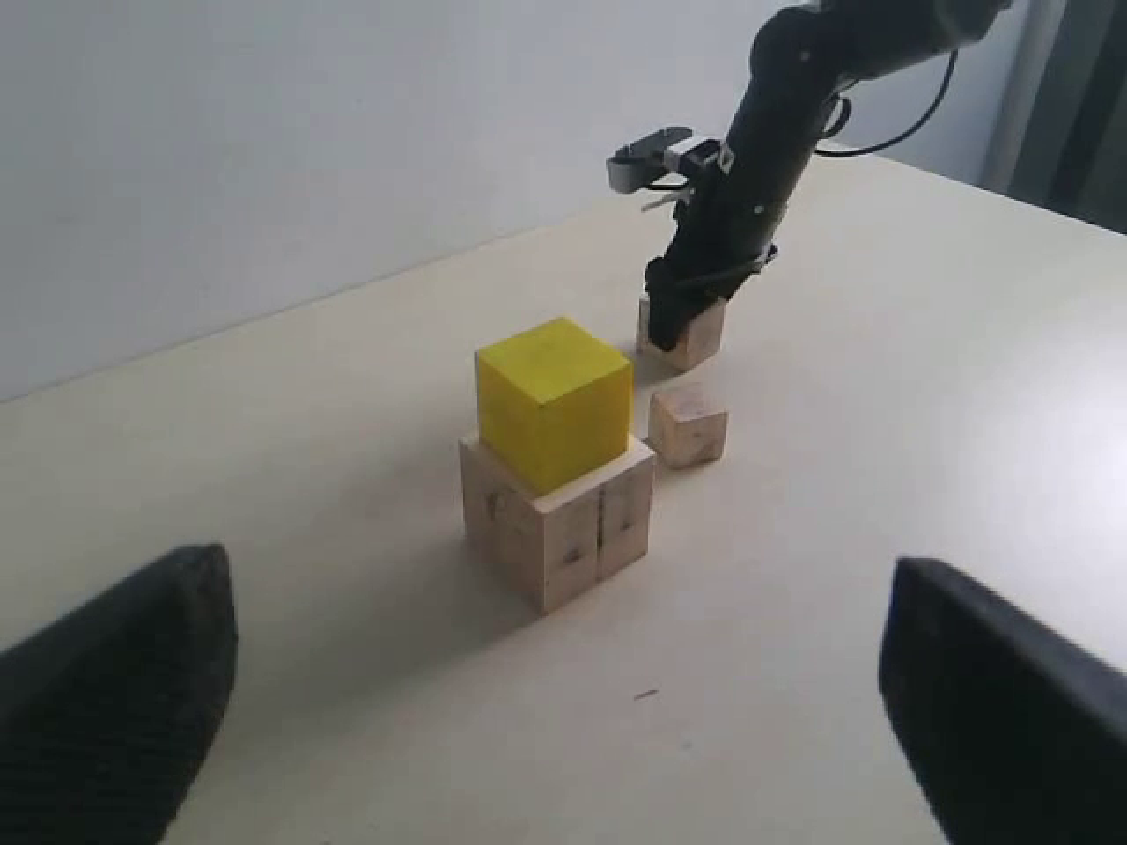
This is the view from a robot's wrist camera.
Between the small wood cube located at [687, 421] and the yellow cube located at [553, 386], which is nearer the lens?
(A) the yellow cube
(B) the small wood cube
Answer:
A
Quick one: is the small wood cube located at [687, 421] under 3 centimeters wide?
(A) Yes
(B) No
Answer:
B
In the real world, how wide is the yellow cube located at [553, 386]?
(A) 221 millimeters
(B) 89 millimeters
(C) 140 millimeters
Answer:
B
